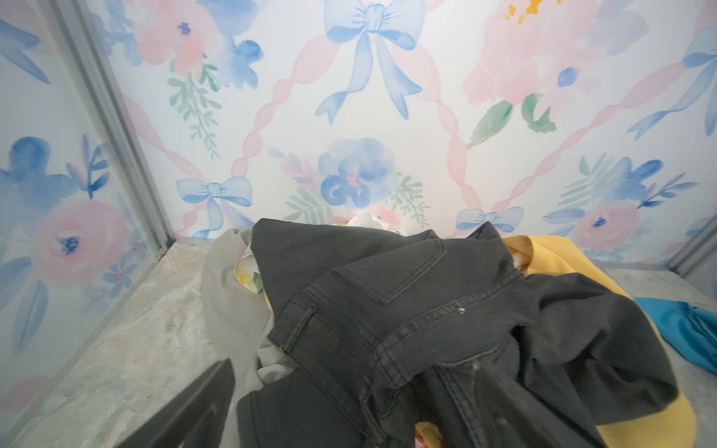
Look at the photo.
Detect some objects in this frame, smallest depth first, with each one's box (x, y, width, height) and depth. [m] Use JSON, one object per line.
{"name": "black denim jeans", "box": [239, 220, 438, 227], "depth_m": 0.218}
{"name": "gray cloth", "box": [201, 229, 69, 219], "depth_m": 0.377}
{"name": "yellow cloth", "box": [234, 245, 30, 49], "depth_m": 0.434}

